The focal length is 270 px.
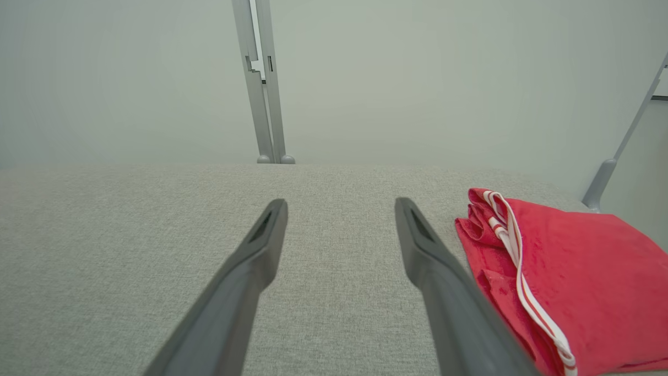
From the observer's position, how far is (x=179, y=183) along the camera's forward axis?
39.7cm

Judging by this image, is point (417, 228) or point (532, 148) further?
point (532, 148)

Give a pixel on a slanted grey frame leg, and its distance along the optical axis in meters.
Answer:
[601,186], 0.785 meters

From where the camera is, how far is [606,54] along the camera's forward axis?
0.613 metres

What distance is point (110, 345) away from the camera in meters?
0.196

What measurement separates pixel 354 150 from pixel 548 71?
19.85 inches

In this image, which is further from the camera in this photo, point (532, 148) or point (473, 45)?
point (532, 148)

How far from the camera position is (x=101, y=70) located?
26.45 inches

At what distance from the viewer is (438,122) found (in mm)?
713

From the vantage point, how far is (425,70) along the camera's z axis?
647mm

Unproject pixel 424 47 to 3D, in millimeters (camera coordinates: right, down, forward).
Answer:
(211, -326, 621)

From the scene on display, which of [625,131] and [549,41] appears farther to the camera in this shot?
[625,131]

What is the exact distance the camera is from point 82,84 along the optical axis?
2.267ft

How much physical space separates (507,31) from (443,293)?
2.453 ft

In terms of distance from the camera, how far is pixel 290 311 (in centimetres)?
22.0

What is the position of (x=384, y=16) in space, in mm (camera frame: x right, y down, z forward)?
(112, -380, 592)

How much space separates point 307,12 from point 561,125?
70.9 cm

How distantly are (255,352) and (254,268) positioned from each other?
15.3 centimetres
